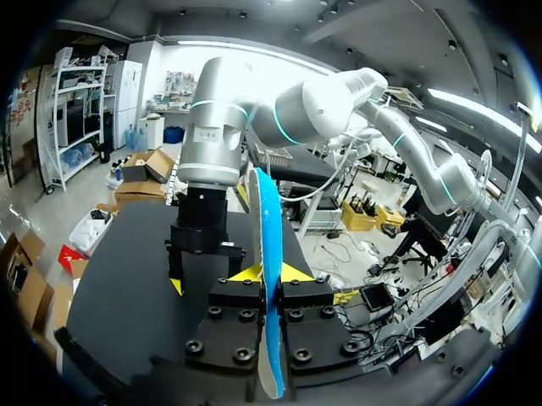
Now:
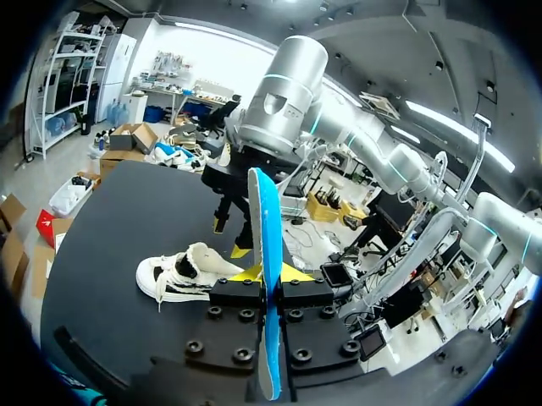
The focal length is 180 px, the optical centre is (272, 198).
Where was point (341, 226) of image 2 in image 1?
[379, 234]
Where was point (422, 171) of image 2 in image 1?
[474, 185]
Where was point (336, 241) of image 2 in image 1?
[375, 251]
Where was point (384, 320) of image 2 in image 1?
[423, 340]
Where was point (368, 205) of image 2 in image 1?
[404, 207]
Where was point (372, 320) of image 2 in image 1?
[411, 341]
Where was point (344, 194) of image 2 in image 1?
[378, 196]
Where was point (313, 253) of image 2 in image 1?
[352, 268]
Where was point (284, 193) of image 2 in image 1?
[318, 207]
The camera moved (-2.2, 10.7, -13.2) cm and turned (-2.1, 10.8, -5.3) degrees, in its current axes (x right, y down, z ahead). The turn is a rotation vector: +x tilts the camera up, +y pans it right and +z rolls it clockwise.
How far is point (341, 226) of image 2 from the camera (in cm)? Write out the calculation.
Match in image 1: (379, 234)
Lens distortion: too large to triangulate
Depth by eye ~ 267.8 cm
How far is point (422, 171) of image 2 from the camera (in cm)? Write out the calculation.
Match in image 1: (474, 185)
Lens distortion: too large to triangulate
Depth by eye ~ 52.2 cm
